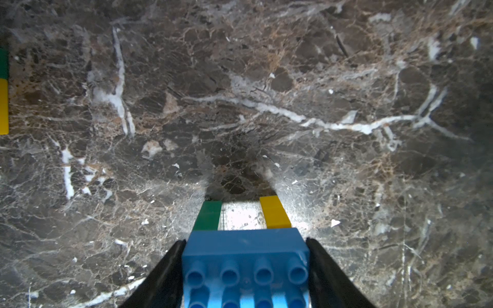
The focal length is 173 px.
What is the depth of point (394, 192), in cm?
14.6
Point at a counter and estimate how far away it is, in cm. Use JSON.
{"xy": [240, 106], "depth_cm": 13.2}
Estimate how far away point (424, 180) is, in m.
0.14
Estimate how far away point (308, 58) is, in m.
0.13
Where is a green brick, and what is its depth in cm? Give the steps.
Location: (209, 215)
Endpoints: (197, 214), (220, 218)
Size in pixels = sqrt((220 - 197)**2 + (218 - 214)**2) = 23 px
Real size ~ 1.6 cm
Distance from the camera = focal length * real size / size in pixels = 173 * 1.6 / 23 = 12.0 cm
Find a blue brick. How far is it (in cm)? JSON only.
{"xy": [245, 254], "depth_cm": 7.9}
